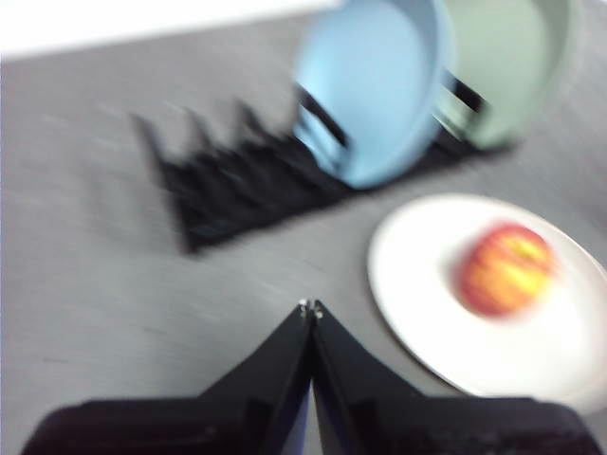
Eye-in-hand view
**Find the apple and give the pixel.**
(505, 270)

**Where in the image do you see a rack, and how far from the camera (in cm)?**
(238, 185), 44.1 cm

